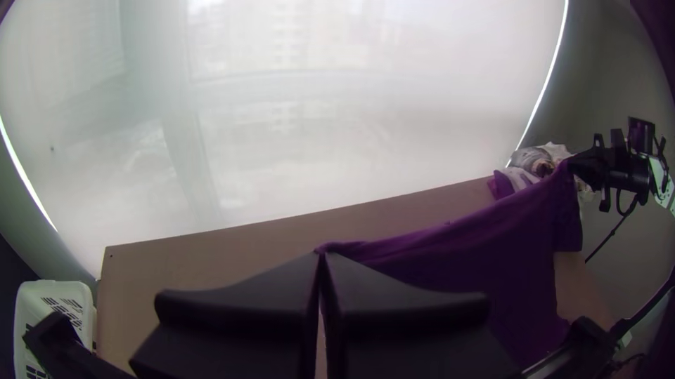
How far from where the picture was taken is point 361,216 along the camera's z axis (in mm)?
474

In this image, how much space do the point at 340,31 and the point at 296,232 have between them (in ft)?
1.483

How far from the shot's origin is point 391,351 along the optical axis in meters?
0.036

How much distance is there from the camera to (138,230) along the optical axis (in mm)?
568

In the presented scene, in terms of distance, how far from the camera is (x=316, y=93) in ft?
1.811

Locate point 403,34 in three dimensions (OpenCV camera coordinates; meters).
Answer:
(0.219, -0.422, 0.508)

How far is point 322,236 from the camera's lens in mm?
433

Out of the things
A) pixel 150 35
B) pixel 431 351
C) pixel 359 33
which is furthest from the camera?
pixel 359 33

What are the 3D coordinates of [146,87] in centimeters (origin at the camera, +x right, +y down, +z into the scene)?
(-37.0, -22.8, 38.0)

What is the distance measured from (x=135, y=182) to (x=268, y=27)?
1.609 feet

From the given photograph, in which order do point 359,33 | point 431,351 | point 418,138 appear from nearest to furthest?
point 431,351 < point 359,33 < point 418,138

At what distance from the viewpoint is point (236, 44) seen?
407mm

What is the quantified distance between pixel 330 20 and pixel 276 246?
48.8 centimetres

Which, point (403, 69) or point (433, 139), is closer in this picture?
point (403, 69)

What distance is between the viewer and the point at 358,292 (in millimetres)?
55

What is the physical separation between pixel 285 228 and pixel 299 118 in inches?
11.14

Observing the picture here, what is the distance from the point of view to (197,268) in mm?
357

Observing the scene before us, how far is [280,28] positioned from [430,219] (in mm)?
517

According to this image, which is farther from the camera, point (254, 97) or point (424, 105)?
point (424, 105)

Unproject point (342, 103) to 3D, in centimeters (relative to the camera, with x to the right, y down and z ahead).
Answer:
(5.5, -23.2, 58.8)

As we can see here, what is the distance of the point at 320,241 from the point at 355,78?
1.341 feet

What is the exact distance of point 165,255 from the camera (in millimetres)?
363

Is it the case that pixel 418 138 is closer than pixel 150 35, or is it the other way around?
pixel 150 35
